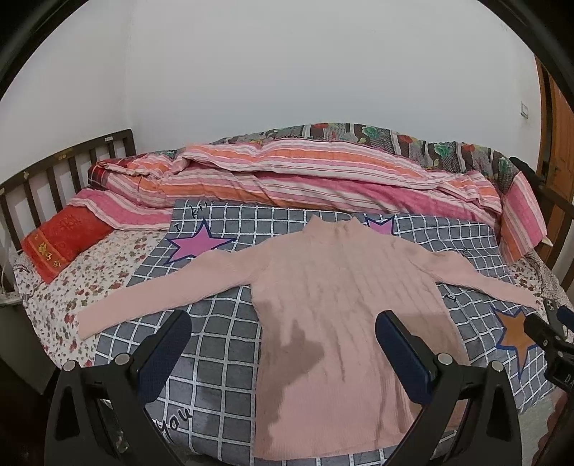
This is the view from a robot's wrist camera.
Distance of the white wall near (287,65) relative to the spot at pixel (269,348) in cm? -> roughly 90.3cm
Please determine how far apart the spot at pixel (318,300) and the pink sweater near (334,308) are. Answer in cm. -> roughly 2.9cm
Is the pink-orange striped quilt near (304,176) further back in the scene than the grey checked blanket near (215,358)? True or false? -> true
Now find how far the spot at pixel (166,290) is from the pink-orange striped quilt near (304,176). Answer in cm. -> roughly 43.7cm
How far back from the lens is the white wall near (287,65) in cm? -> roughly 62.2cm
